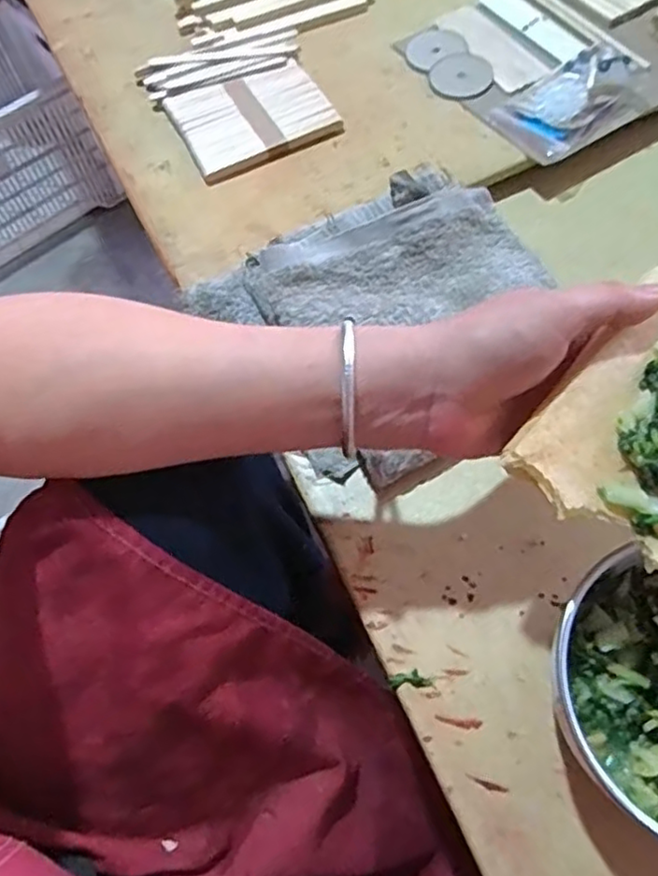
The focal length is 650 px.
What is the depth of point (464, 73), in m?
0.56
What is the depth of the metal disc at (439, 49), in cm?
58.4
